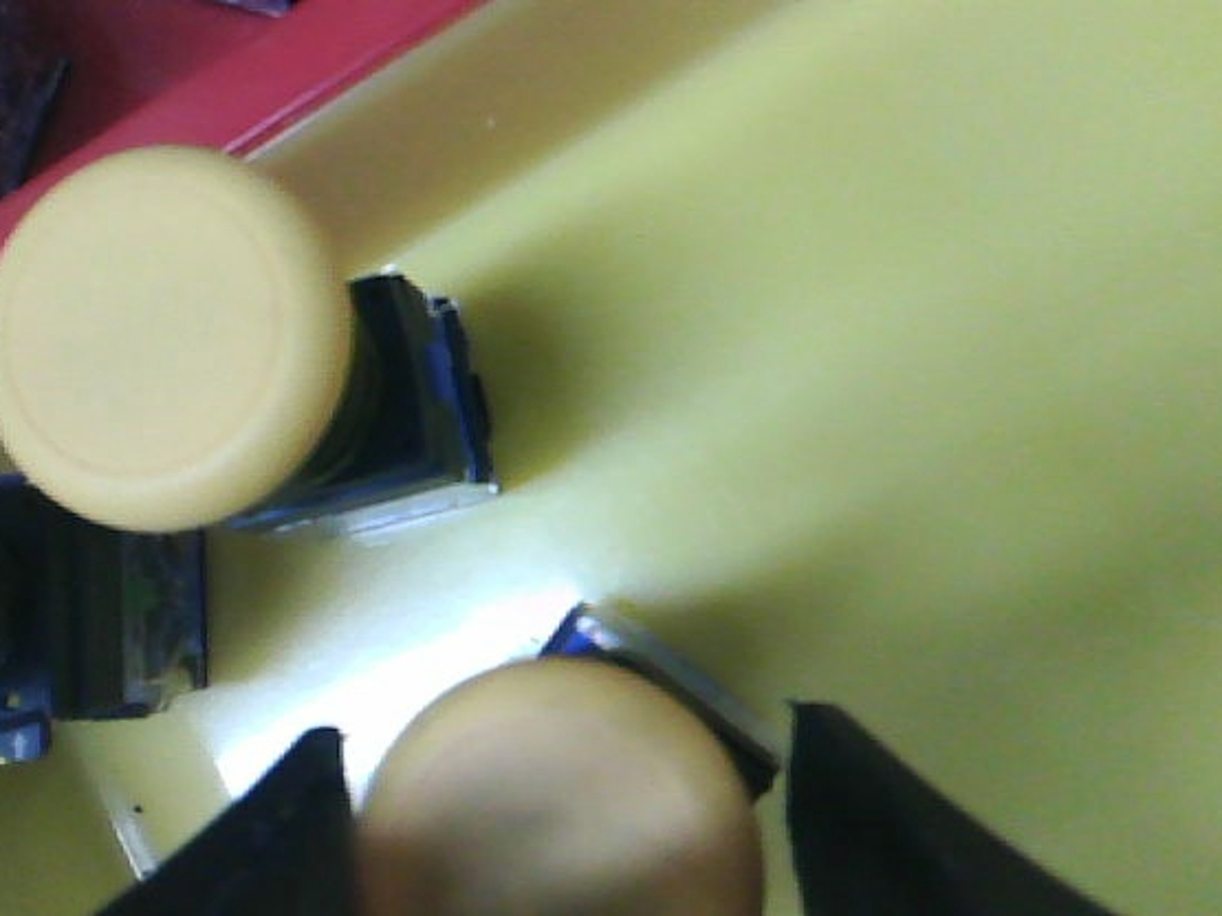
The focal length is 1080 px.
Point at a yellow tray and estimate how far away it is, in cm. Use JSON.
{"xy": [866, 307], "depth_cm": 17.3}
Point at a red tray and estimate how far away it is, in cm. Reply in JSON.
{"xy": [230, 78], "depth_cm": 16.1}
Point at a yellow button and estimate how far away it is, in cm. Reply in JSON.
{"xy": [166, 320], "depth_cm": 10.8}
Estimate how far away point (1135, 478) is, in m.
0.164
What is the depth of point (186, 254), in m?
0.108
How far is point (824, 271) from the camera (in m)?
0.175
